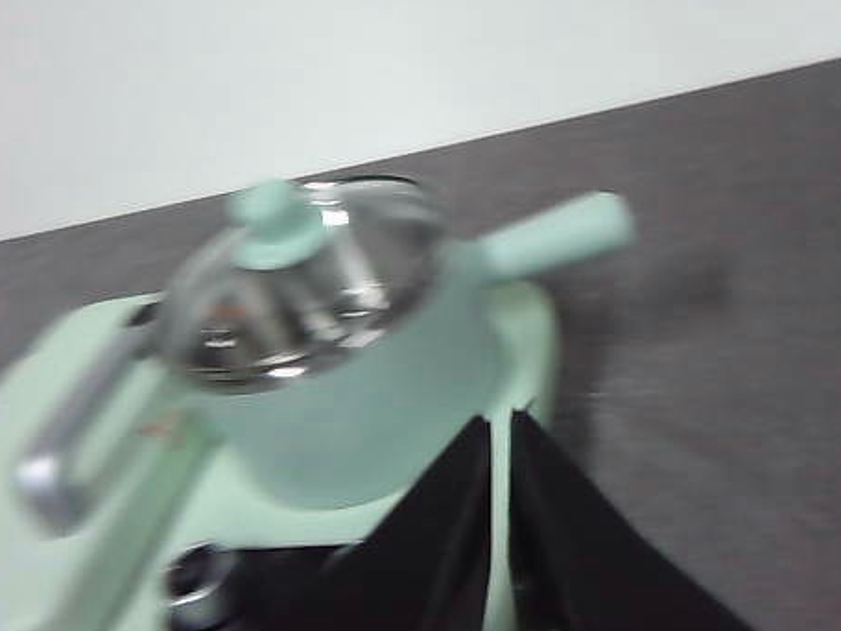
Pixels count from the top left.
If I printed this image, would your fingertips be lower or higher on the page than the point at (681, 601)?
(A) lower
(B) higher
(B)
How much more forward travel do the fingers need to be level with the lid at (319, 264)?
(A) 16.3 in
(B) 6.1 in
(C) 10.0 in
(C)
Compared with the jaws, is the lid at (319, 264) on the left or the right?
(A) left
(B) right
(A)
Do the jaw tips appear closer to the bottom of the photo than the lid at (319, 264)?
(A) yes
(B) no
(A)
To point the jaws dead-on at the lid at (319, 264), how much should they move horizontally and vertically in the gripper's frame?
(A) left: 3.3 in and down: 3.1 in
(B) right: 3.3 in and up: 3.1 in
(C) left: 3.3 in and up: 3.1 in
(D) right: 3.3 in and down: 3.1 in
(A)
